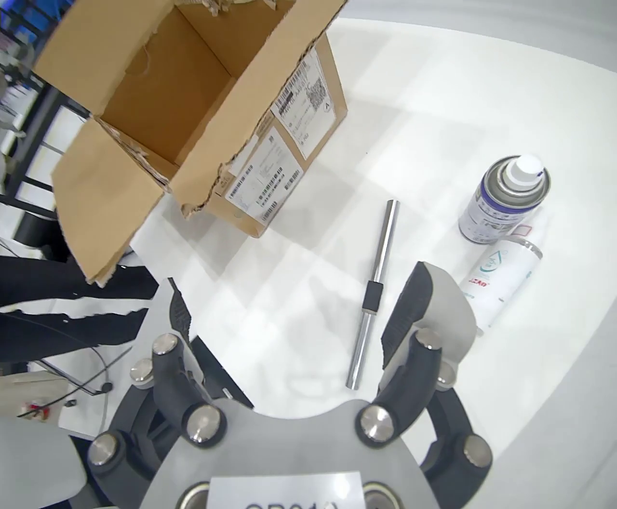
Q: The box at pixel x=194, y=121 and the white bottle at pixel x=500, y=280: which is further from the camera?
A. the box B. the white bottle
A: A.
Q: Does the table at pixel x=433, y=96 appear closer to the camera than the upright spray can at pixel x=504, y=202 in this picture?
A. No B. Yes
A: A.
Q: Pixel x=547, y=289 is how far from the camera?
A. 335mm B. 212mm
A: B.
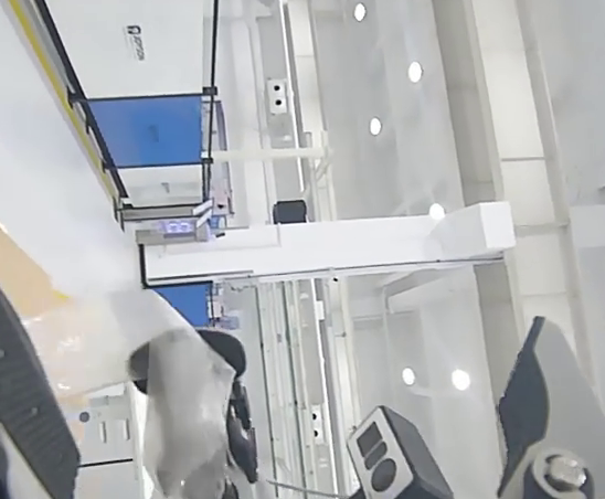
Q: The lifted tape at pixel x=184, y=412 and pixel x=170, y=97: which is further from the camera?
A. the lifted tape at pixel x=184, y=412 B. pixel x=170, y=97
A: B.
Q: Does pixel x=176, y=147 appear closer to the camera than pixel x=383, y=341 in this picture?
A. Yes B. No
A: A.
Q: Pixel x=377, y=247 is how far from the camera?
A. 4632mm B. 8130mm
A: B.
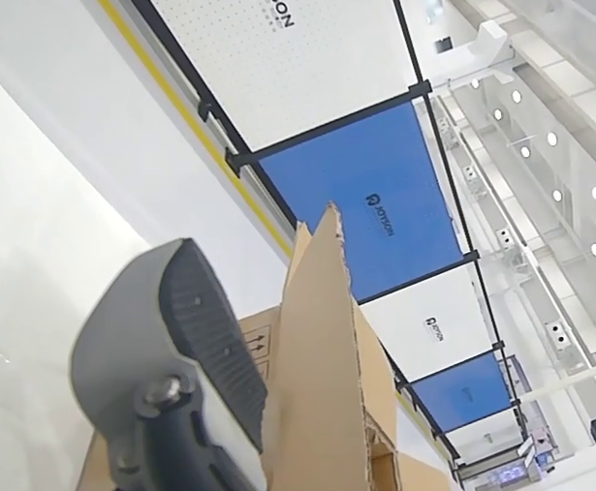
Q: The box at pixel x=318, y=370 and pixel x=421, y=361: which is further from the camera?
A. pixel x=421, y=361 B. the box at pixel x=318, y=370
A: A.
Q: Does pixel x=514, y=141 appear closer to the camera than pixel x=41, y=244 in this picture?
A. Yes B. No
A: B.
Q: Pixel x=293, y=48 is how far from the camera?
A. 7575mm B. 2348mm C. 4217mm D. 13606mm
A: B.
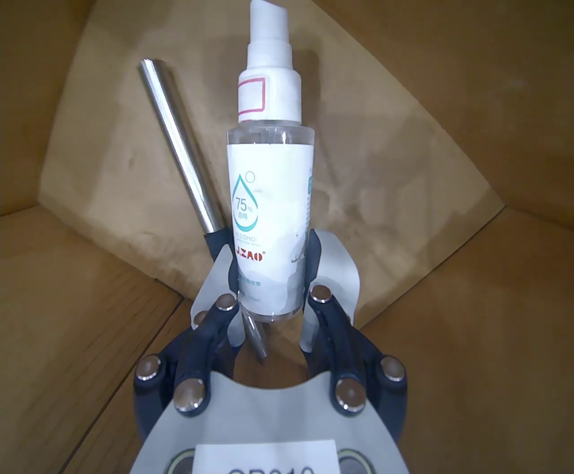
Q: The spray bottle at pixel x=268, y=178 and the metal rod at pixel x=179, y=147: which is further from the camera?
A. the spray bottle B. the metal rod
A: B.
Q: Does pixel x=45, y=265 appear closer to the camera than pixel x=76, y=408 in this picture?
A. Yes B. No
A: B.
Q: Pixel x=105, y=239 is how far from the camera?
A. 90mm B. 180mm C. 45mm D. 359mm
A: B.
